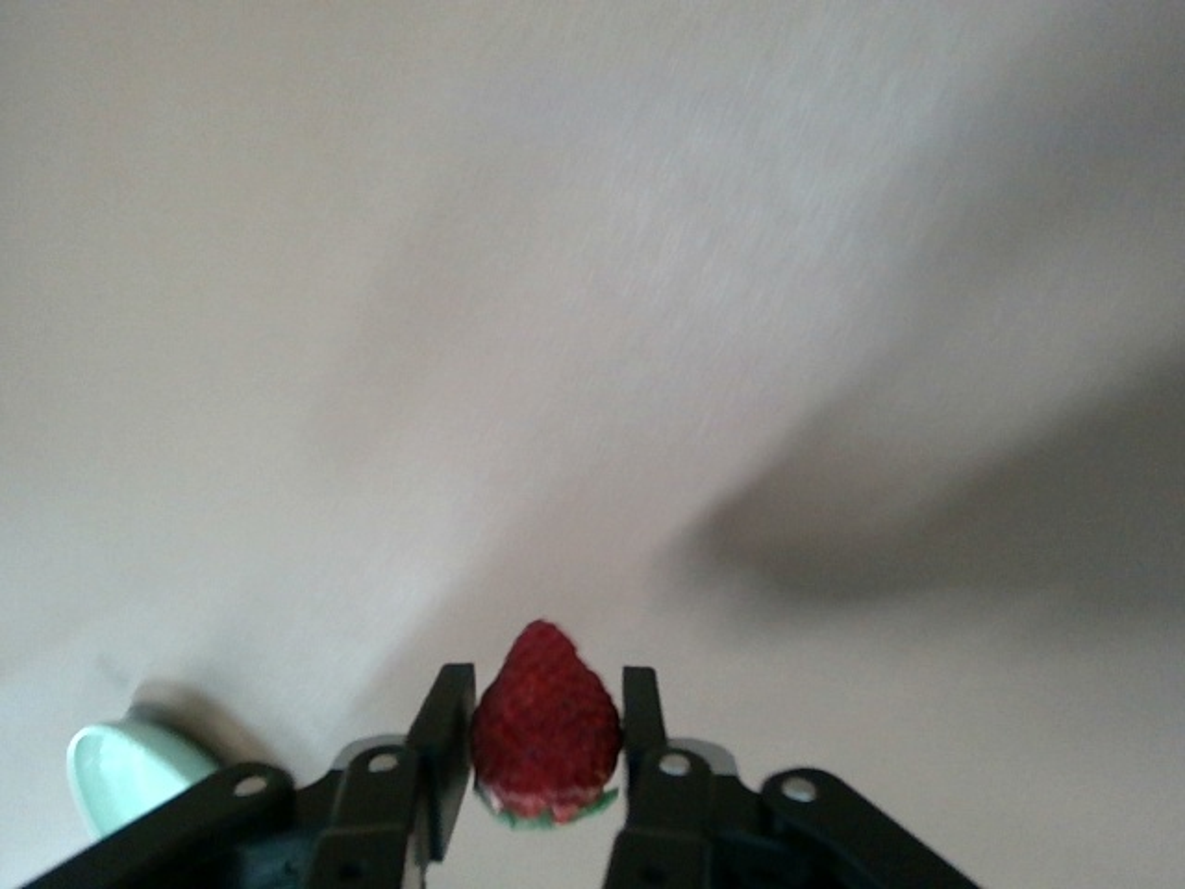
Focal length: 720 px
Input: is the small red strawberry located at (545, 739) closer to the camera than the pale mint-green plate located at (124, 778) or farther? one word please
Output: Closer
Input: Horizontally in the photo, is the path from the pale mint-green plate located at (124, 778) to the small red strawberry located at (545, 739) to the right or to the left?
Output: Right
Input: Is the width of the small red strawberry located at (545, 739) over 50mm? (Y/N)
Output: N
